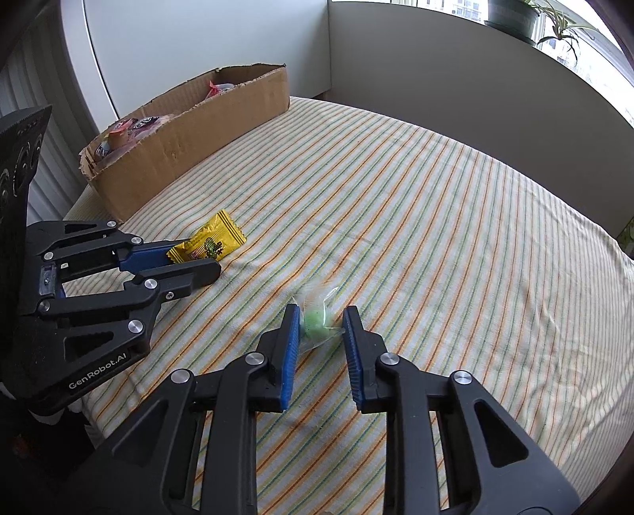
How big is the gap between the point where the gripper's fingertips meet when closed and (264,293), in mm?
35

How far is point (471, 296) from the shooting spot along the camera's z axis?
0.129 metres

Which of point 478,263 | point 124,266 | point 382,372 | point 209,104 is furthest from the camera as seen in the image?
point 209,104

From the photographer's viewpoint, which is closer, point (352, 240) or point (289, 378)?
point (289, 378)

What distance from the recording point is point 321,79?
611mm

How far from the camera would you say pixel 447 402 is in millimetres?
61

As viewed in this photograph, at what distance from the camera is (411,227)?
16.2cm

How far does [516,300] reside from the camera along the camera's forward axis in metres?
0.123

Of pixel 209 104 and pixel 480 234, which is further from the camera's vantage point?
pixel 209 104

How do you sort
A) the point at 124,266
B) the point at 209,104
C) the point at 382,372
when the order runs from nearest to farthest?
1. the point at 382,372
2. the point at 124,266
3. the point at 209,104

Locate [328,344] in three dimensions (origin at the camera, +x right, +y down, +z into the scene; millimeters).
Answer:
(5, 48, 118)

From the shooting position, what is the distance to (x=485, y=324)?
0.386 feet

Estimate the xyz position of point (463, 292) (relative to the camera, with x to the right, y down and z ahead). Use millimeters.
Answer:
(91, 27, 132)

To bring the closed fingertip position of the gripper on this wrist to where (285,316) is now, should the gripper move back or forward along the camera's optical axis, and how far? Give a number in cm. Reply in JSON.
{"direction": "back", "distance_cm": 2.3}

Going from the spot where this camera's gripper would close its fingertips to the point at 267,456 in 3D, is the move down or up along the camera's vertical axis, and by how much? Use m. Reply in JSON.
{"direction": "down", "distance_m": 0.064}

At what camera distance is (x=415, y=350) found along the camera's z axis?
11.4cm

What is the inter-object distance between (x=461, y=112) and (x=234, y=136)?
1.930 feet

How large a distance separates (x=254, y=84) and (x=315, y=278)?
215 millimetres

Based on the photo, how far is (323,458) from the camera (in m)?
0.084

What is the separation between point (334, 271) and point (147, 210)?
0.594 ft

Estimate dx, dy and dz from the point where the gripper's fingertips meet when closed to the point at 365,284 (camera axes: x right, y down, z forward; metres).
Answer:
(0.026, -0.016, 0.010)

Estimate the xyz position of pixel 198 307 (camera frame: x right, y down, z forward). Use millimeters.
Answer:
(-72, 34, 132)

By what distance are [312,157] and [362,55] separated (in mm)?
578

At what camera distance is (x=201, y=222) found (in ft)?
0.562

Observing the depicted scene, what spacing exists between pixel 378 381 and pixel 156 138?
0.762ft

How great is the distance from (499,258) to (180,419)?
0.200 m
